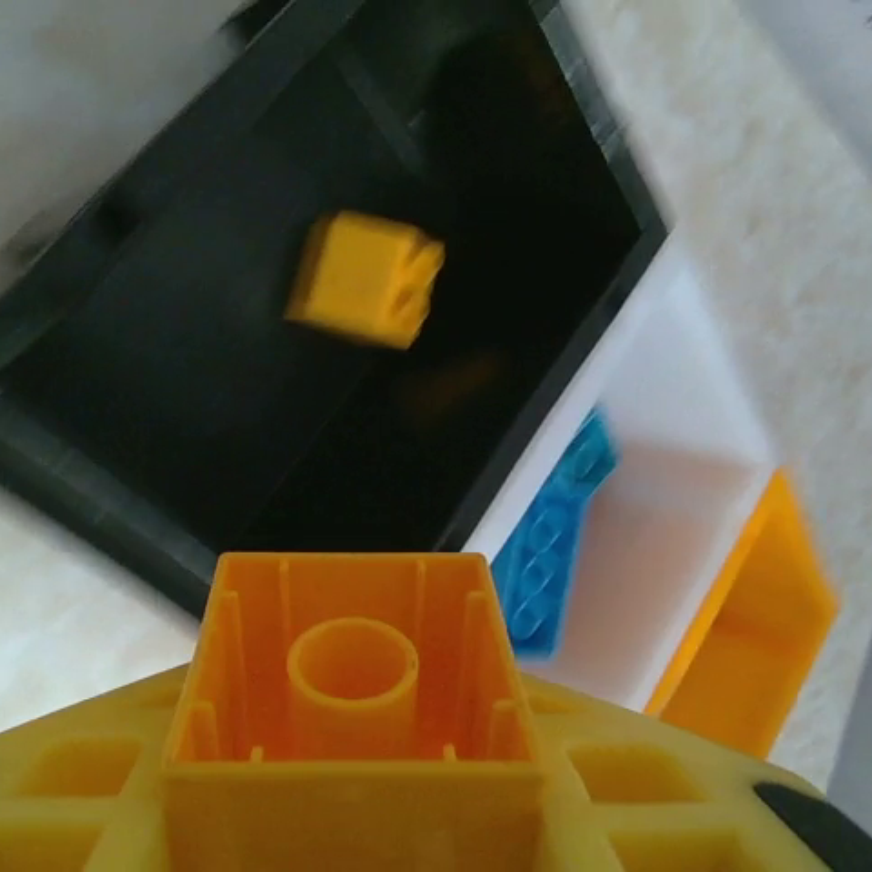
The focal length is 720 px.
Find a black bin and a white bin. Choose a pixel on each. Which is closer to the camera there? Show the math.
Black bin: pixel (180, 400), depth ≈ 21.9 cm
White bin: pixel (671, 509), depth ≈ 28.7 cm
Depths: 21.9 < 28.7
Closer: black bin
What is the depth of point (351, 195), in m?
0.238
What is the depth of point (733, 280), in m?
0.385
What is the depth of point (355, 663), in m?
0.086
